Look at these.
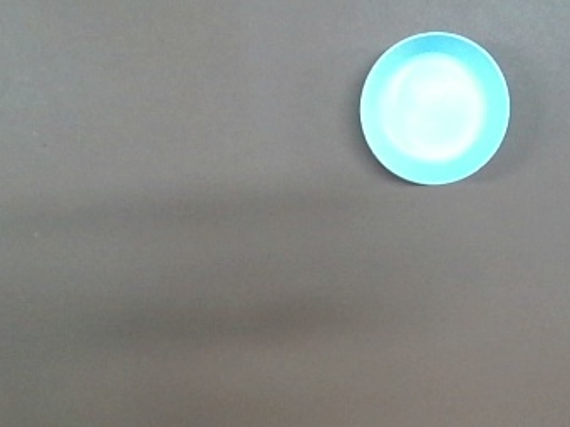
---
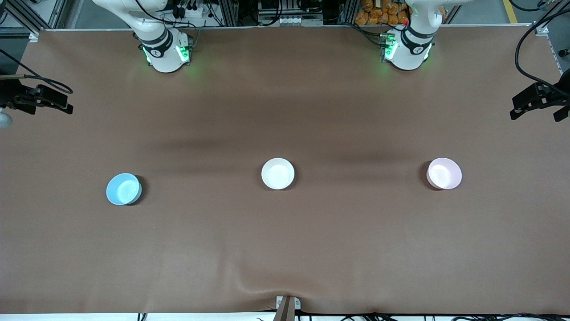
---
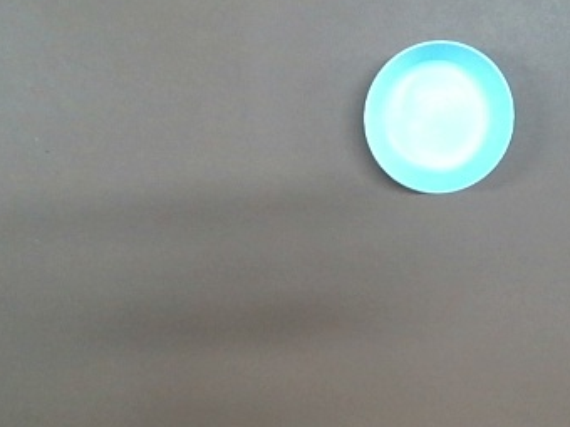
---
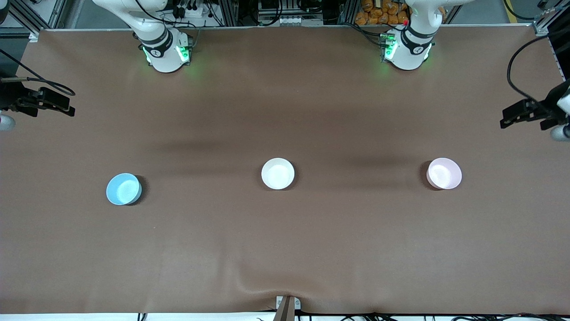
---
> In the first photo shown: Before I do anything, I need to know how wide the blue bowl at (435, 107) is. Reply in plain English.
0.126 m
